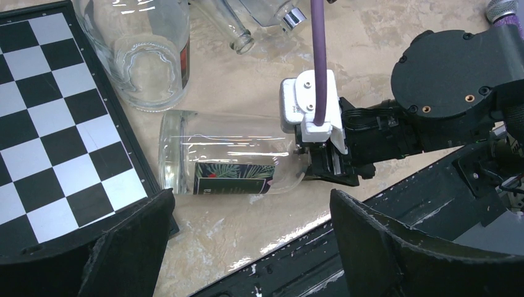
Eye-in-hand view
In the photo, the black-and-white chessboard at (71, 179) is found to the left of the gripper.
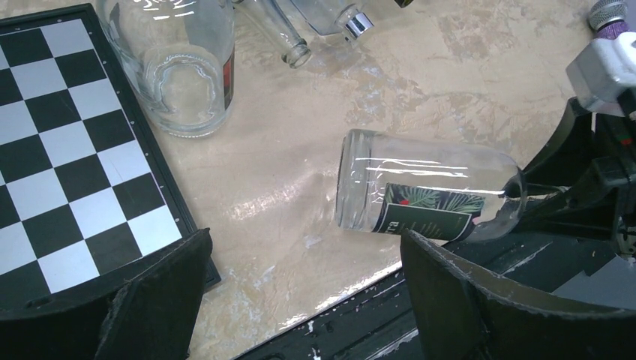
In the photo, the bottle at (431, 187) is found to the right of the gripper.
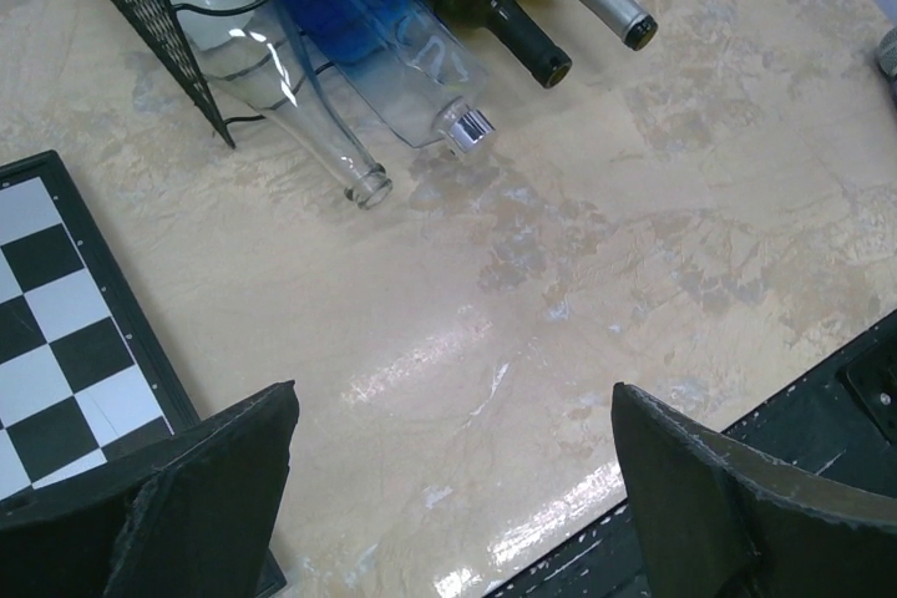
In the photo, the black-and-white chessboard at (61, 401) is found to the left of the gripper.
